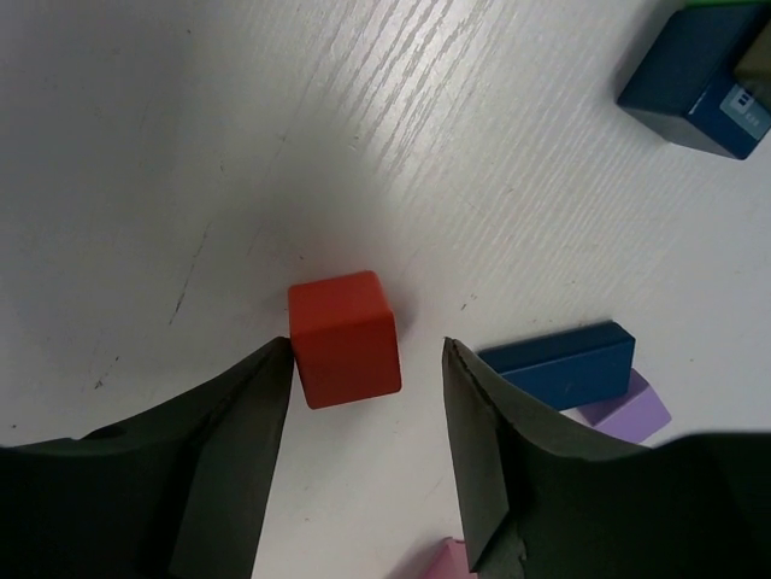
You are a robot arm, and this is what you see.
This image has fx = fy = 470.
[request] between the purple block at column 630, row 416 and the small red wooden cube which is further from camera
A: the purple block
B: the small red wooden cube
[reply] A
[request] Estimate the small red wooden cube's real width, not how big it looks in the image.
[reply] 3 cm
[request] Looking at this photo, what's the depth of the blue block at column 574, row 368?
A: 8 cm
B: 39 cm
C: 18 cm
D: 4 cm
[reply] C
